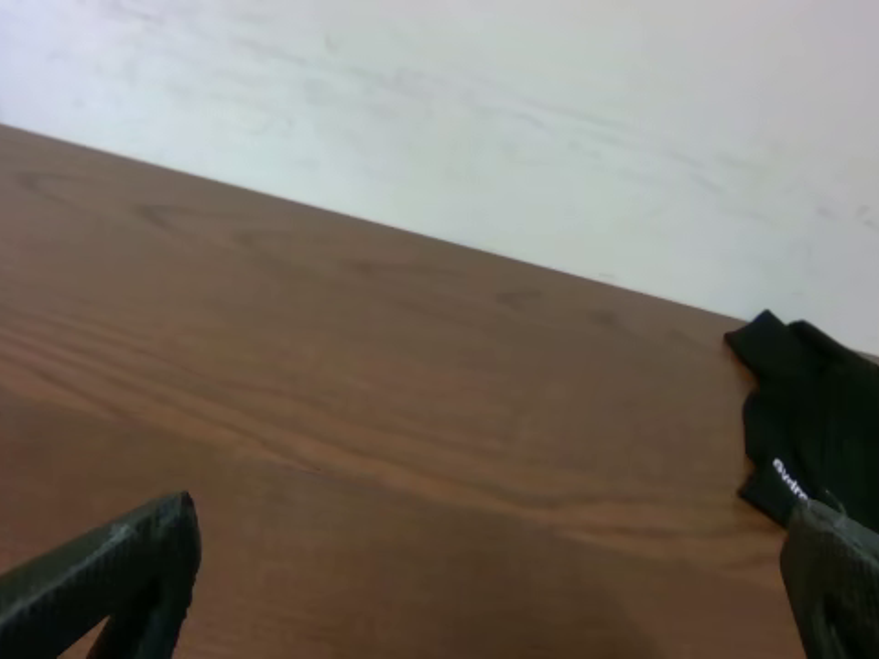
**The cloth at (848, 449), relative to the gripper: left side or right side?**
Right.

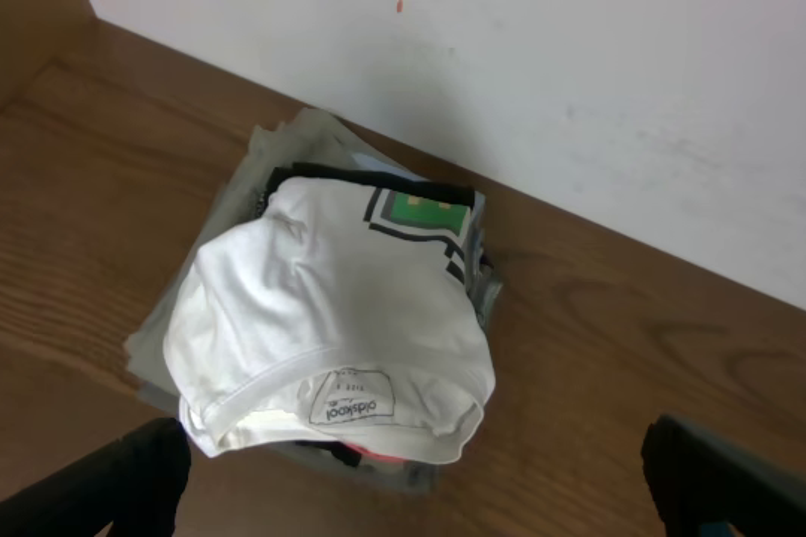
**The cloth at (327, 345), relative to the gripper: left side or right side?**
Left.

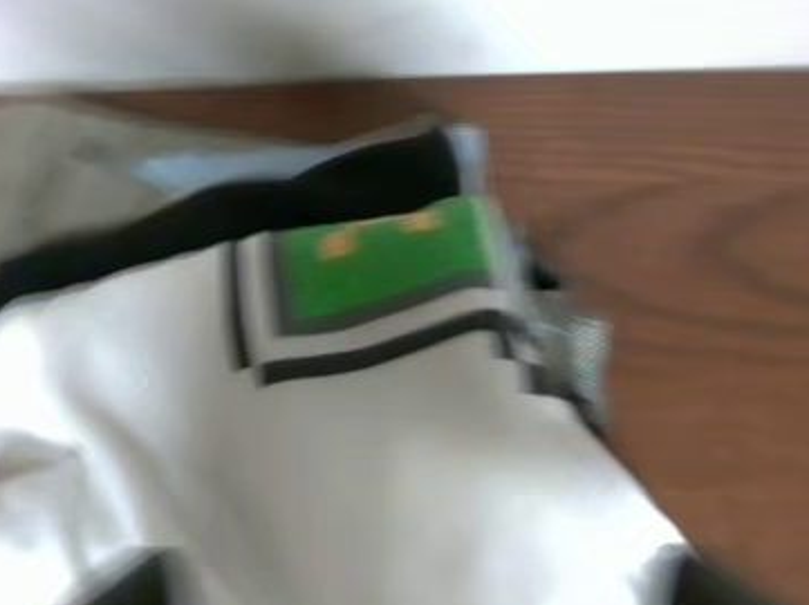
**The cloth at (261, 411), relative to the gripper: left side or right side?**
Left.

